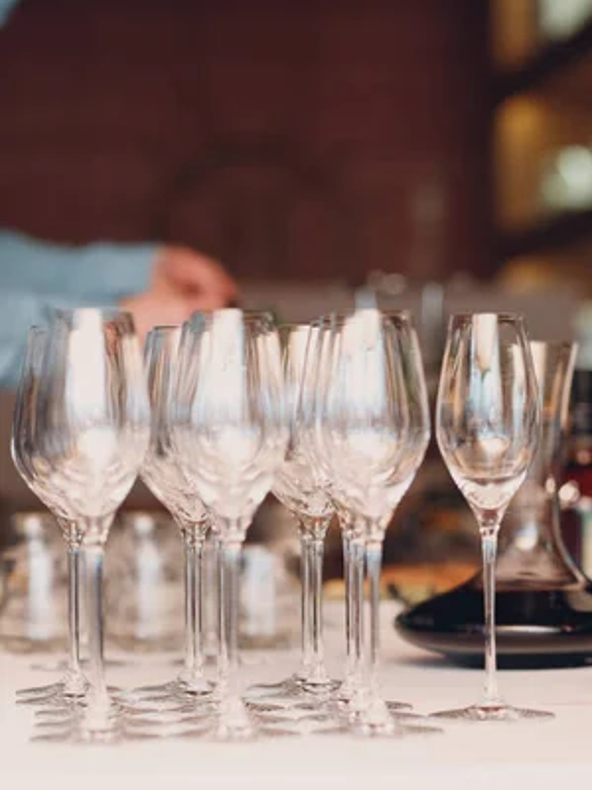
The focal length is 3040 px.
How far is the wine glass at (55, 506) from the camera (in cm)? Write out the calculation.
Edges: (34, 327), (60, 697)
Physical span ≈ 22.0 cm
Span in pixels = sqrt((60 - 34)^2 + (697 - 327)^2) = 371 px
Depth = focal length * physical span / span in pixels = 3040 * 22.0 / 371 = 180.3 cm
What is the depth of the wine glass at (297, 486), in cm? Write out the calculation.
Edges: (302, 325), (302, 696)
Physical span ≈ 23.2 cm
Span in pixels = 696 - 325 = 371 px
Depth = focal length * physical span / span in pixels = 3040 * 23.2 / 371 = 190.1 cm
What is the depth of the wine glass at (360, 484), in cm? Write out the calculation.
Edges: (371, 310), (368, 734)
Physical span ≈ 24.3 cm
Span in pixels = sqrt((371 - 368)^2 + (734 - 310)^2) = 424 px
Depth = focal length * physical span / span in pixels = 3040 * 24.3 / 424 = 174.2 cm
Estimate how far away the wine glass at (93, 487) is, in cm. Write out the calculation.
Edges: (104, 307), (63, 734)
Physical span ≈ 24.1 cm
Span in pixels = sqrt((104 - 63)^2 + (734 - 307)^2) = 429 px
Depth = focal length * physical span / span in pixels = 3040 * 24.1 / 429 = 170.8 cm
